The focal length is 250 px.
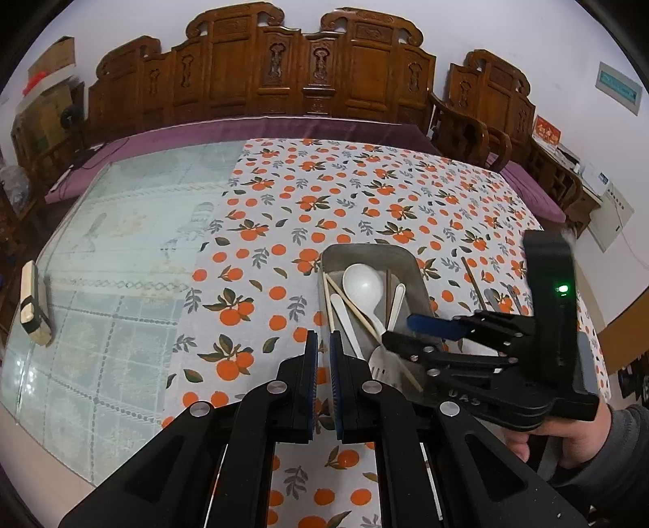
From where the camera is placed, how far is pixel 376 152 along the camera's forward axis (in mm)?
599

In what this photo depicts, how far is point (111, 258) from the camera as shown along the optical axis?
1.077 feet

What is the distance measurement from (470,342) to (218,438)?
33.4 centimetres

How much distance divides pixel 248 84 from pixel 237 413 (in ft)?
4.495

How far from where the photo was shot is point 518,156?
112.5 cm

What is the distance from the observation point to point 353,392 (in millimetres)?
80

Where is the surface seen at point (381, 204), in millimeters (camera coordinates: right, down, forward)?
(108, -136, 451)

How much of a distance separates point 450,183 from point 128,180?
2.773ft

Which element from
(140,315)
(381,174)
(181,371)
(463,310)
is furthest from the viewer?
(381,174)

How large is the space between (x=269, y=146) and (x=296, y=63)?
77.5 centimetres

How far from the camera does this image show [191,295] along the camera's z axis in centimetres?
30.0

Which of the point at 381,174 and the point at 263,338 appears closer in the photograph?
the point at 263,338

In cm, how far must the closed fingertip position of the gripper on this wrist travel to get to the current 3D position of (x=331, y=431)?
15.6

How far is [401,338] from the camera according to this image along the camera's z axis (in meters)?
0.189

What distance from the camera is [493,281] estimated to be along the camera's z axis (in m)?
0.366

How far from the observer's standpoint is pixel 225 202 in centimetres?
41.9

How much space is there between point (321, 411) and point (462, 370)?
0.159 metres

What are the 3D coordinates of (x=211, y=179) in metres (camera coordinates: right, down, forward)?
(-0.241, -0.206, 0.467)

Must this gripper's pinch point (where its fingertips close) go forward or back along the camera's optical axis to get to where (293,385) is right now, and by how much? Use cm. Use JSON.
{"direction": "back", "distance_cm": 4.6}

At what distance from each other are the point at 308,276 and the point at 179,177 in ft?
1.351

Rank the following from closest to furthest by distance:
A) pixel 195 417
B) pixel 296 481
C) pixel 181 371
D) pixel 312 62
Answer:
pixel 195 417, pixel 296 481, pixel 181 371, pixel 312 62

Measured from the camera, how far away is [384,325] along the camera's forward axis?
29.5 centimetres

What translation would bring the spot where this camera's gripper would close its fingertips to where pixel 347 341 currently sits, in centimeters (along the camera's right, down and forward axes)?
(2.7, 4.0, 14.7)

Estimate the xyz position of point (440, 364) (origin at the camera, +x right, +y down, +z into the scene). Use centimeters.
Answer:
(7.6, 5.7, 14.3)

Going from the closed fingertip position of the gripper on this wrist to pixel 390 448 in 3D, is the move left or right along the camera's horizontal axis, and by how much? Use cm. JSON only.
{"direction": "right", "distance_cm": 1.8}

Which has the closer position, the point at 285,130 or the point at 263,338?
the point at 263,338
